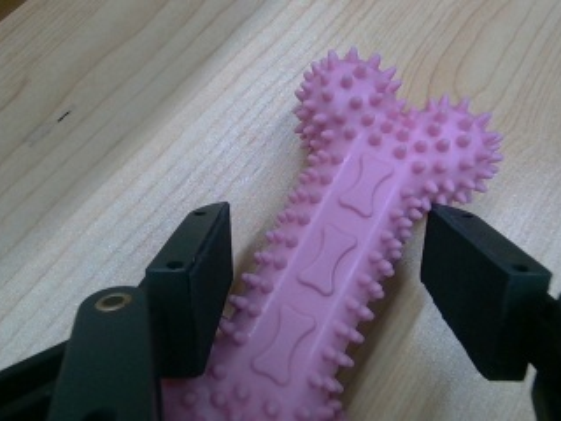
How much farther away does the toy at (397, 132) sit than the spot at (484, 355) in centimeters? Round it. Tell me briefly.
3 cm.
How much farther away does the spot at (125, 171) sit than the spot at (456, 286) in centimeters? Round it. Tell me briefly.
5 cm.
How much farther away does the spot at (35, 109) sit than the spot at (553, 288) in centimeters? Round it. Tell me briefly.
2 cm.
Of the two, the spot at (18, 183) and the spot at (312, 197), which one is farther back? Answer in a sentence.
The spot at (18, 183) is further.
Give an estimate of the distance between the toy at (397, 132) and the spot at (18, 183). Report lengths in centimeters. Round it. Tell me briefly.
About 12 cm.
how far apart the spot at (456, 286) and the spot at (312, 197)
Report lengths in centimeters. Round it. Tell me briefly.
4 cm or so.
